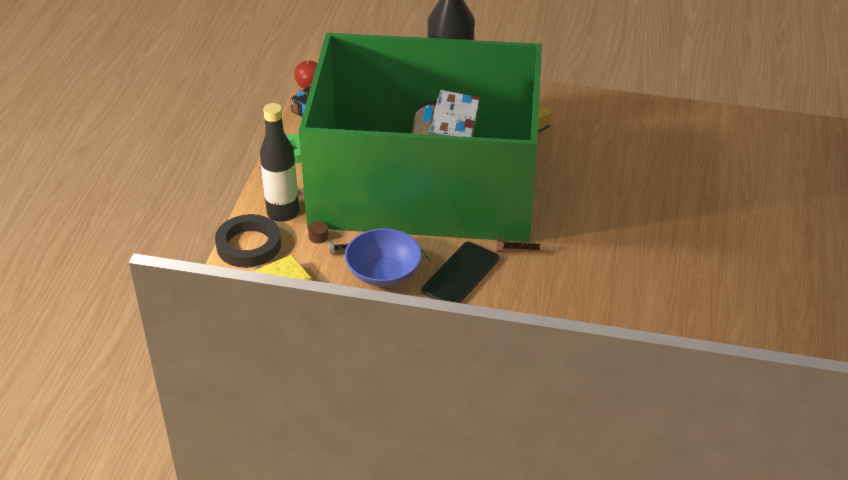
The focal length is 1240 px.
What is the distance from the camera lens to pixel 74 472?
2.618 meters

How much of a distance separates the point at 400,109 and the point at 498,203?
356mm

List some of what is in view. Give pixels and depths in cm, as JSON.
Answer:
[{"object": "bottle", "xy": [278, 168], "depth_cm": 216.5}, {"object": "bowl", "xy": [383, 257], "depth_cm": 217.1}]

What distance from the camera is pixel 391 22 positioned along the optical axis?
3899mm

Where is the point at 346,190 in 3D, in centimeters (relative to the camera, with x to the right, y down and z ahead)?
(-13.5, -8.6, 216.6)

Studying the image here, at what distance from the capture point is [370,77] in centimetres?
235.4

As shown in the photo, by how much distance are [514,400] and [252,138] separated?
1.780m

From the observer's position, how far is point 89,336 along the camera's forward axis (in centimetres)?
290.7

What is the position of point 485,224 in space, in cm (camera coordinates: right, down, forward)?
(10.8, -2.7, 218.8)

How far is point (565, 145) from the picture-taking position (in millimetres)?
2411

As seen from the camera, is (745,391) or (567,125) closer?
(745,391)

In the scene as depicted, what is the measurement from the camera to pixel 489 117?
2.390 m

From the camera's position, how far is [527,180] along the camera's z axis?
83.12 inches

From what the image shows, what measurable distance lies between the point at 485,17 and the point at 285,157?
6.228ft

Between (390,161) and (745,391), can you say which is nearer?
(745,391)

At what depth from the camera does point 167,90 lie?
3.632 meters

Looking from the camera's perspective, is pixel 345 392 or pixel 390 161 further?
pixel 390 161

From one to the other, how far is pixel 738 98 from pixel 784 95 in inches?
5.39
